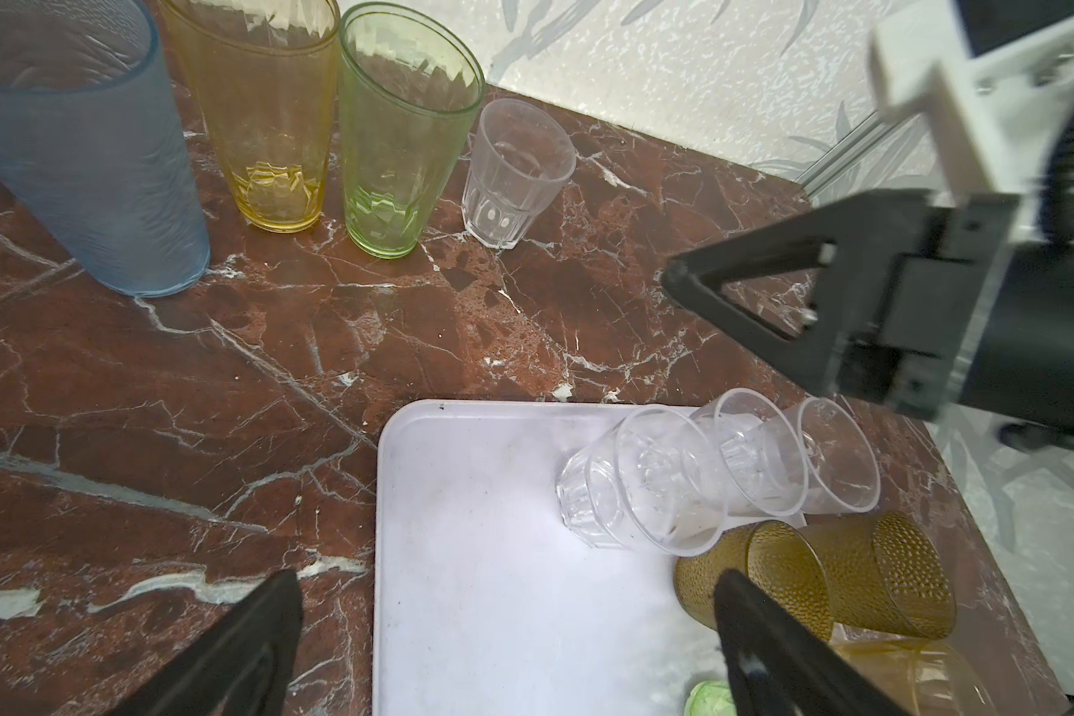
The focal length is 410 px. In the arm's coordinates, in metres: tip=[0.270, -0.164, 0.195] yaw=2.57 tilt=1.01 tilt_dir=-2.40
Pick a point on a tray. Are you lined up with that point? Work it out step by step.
Tray: pixel (531, 628)
Going straight down, the gripper lands at: (389, 600)
Gap right in the image ≈ 0.093 m
Gap up in the image ≈ -0.016 m
Image right, in the arm's axes = (cos(yaw), sin(yaw)) = (cos(2.57), sin(2.57)) = (-0.841, 0.541)
Image up, in the arm's axes = (-sin(yaw), cos(yaw)) = (-0.541, -0.841)
Move = gap right × image right + gap up × image up = 0.093 × (-0.841, 0.541) + (-0.016) × (-0.541, -0.841) = (-0.070, 0.064) m
Goal = tip + move = (0.270, -0.164) + (-0.070, 0.064) = (0.200, -0.100) m
Distance to move = √((-0.070)² + 0.064²) = 0.095 m
Lined up (within 0.02 m)? 0.095 ≥ 0.02, so no
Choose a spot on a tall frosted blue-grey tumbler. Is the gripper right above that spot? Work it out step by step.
Tall frosted blue-grey tumbler: pixel (49, 77)
Going straight down, the gripper lands at: (389, 600)
Gap right in the image ≈ -0.199 m
Gap up in the image ≈ 0.206 m
Image right, in the arm's axes = (cos(yaw), sin(yaw)) = (cos(2.57), sin(2.57)) = (-0.841, 0.541)
Image up, in the arm's axes = (-sin(yaw), cos(yaw)) = (-0.541, -0.841)
Move = gap right × image right + gap up × image up = -0.199 × (-0.841, 0.541) + 0.206 × (-0.541, -0.841) = (0.056, -0.281) m
Goal = tip + move = (0.270, -0.164) + (0.056, -0.281) = (0.326, -0.445) m
Distance to move = √(0.056² + (-0.281)²) = 0.287 m
Lined up (within 0.02 m)? 0.287 ≥ 0.02, so no
